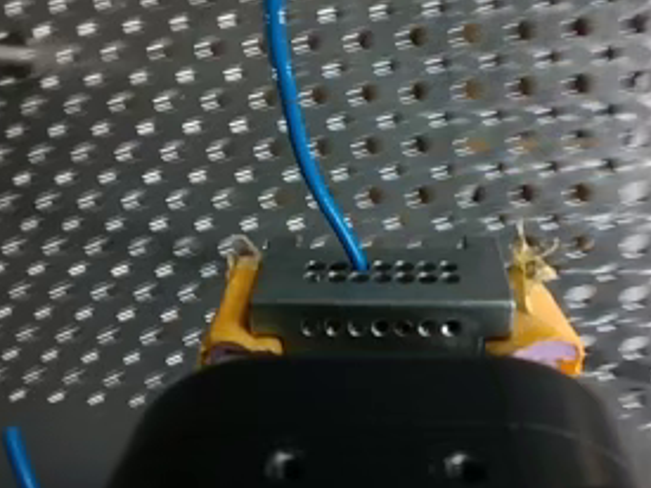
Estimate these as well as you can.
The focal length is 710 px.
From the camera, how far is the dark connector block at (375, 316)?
114 mm or so.
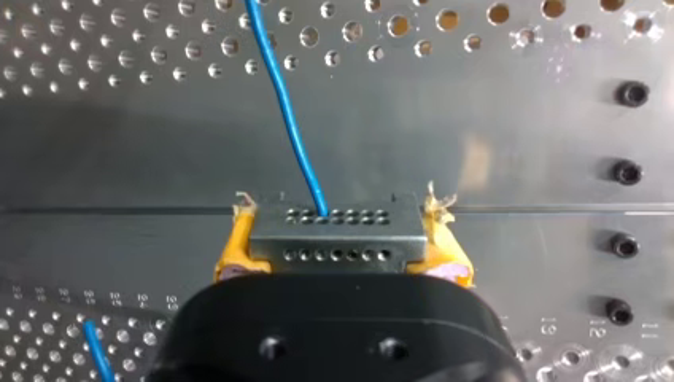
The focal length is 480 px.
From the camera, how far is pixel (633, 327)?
227 mm or so.
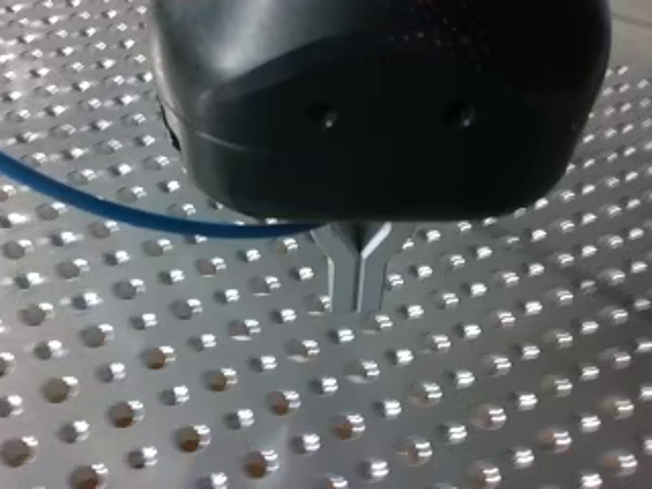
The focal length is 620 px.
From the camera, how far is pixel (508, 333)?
212 mm or so.
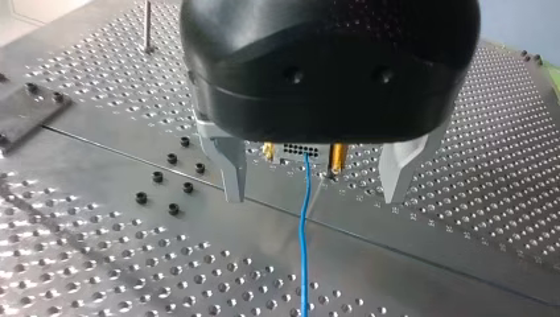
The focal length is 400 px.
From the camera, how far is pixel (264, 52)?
73 mm or so.
